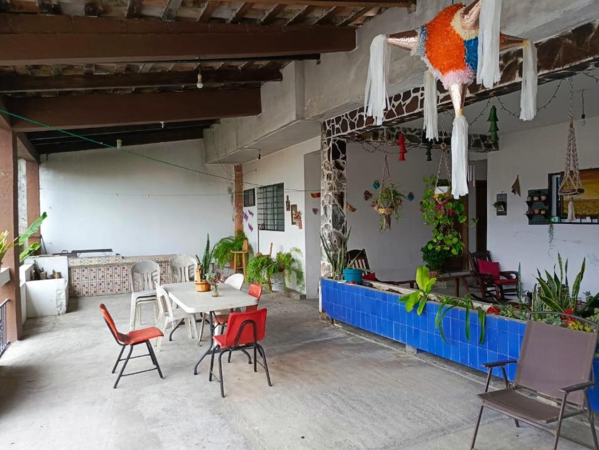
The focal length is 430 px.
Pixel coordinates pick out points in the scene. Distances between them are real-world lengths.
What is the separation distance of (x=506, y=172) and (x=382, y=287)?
360 centimetres

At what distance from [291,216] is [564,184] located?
4616 mm

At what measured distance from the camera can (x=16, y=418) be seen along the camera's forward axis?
3414 mm

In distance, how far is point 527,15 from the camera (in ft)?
9.72

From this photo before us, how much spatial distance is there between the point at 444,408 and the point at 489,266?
13.9ft

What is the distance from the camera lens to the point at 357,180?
772 cm

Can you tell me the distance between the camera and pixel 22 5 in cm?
382

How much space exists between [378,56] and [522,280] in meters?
5.82

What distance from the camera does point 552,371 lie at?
9.24 ft

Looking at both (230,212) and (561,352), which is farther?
(230,212)

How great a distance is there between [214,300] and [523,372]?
2.97 m

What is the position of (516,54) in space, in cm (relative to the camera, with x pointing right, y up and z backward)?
(167, 131, -331)

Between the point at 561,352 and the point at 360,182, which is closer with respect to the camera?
the point at 561,352

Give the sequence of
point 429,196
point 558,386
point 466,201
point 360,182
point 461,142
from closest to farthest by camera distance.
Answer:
1. point 461,142
2. point 558,386
3. point 429,196
4. point 360,182
5. point 466,201

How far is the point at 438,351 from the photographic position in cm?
420

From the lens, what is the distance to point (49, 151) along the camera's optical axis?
9.22 meters

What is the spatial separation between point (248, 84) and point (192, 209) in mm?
4774

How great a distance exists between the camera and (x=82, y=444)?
2.99 m

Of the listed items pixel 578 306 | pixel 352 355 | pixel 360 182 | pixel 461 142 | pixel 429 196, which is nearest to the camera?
pixel 461 142

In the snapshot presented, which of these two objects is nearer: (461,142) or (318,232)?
(461,142)

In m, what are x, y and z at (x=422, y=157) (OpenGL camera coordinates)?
(2.39, 1.31, -8.38)

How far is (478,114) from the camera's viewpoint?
587 centimetres

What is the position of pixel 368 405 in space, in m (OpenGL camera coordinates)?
(0.55, -1.45, -3.46)
